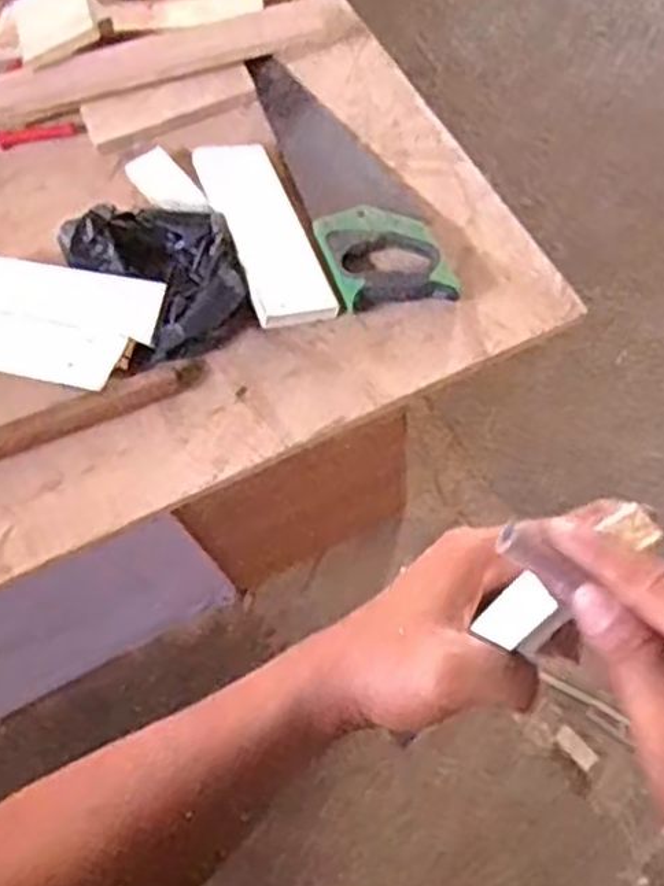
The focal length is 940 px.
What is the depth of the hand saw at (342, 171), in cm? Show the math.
Edge pixels: (270, 59), (383, 306)
True span ≈ 30.7 cm
Span in the image = √((383 - 270)² + (306 - 59)²) = 272 px
Depth = focal length · true span / span in the image = 940 · 30.7 / 272 = 106.1 cm
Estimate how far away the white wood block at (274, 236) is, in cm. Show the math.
Edge pixels: (227, 145), (304, 323)
True span ≈ 20.9 cm
Span in the image = √((304 - 227)² + (323 - 145)²) = 194 px
Depth = focal length · true span / span in the image = 940 · 20.9 / 194 = 101.3 cm
